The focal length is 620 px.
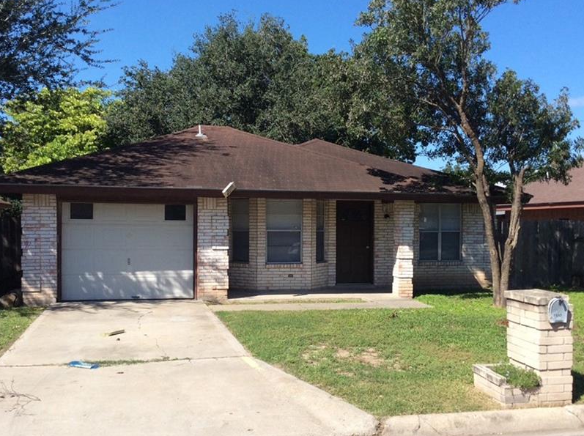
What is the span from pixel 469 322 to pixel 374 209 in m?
5.74

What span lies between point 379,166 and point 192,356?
391 inches

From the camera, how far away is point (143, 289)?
1347 centimetres

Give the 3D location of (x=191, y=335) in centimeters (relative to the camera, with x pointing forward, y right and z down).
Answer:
(965, -158, 184)

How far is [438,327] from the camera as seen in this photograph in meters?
10.4

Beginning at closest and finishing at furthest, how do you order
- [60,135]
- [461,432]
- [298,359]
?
[461,432]
[298,359]
[60,135]

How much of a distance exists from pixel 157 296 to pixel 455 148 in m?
7.52

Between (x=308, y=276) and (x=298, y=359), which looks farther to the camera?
(x=308, y=276)

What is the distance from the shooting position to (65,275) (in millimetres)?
13029

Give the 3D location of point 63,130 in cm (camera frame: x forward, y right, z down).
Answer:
(3127, -1164, -447)

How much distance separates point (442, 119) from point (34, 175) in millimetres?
8953

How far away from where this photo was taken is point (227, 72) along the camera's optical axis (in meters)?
26.6

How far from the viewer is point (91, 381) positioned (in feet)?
22.9

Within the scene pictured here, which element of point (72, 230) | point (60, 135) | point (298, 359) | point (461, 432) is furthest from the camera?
point (60, 135)

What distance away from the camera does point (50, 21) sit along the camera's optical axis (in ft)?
43.9

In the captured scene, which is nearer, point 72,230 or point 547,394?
point 547,394

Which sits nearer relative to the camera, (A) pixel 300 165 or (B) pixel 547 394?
(B) pixel 547 394

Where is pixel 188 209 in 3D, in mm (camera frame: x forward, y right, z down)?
(13659, -2293, -178)

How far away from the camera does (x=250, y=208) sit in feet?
48.2

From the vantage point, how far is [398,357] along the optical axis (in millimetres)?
8298

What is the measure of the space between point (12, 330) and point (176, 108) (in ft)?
61.2

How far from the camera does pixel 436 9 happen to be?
478 inches

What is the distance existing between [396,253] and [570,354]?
8.52 m
